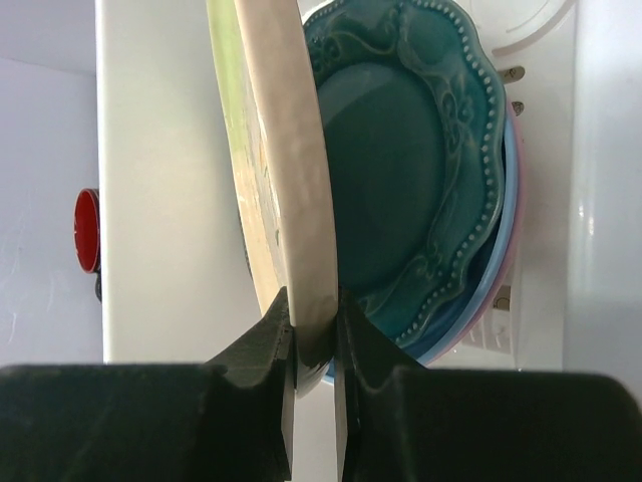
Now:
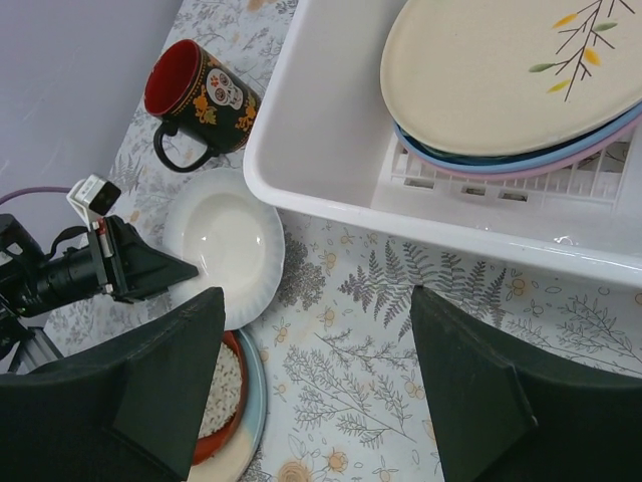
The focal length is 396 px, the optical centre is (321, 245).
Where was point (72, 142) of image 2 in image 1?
[62, 271]
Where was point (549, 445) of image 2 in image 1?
on the gripper
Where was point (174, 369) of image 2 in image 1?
on the gripper
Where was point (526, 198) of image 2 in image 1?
hidden
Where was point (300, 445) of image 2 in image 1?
out of view
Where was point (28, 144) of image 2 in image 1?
[25, 292]
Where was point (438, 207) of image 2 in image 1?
hidden
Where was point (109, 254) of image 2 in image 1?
hidden
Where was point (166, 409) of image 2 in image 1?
on the gripper
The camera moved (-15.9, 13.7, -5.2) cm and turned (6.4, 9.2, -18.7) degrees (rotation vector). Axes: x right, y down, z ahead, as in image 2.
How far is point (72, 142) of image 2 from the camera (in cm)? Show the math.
Match in image 1: (62, 271)
Lens distortion: small
Without the rotation = (62, 271) rotated by (-6.4, -9.2, 18.7) degrees = (-41, 214)
Parallax in x = -41 − 72 = -113 px
Pixels from centre = -41 − 321 = -362 px
Depth = (focal length × move right − pixels from centre × move ahead) / parallax = (396 × (-15.9) − (-362) × (-5.2)) / (-113) = (-6296.4 − 1882.4) / (-113) = -8178.8 / (-113) = 72.4 cm
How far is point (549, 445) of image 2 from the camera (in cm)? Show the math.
Match in image 1: it moves with the camera, so can't triangulate
Depth by eye ≈ 6.1 cm
